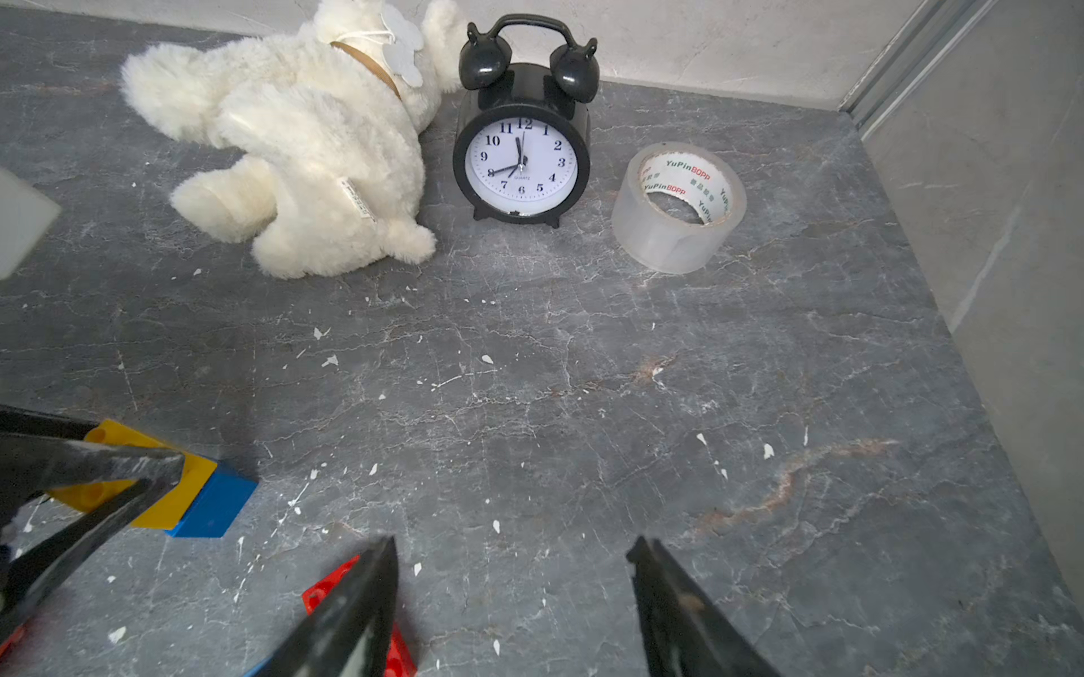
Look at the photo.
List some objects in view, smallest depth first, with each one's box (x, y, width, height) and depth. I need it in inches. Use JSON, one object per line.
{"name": "blue toy block", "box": [166, 464, 91, 74], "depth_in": 8.2}
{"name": "white plush toy", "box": [123, 0, 343, 278], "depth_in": 8.4}
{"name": "black alarm clock", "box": [453, 14, 146, 214], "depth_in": 11.2}
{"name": "clear tape roll", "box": [611, 142, 135, 132], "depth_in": 11.8}

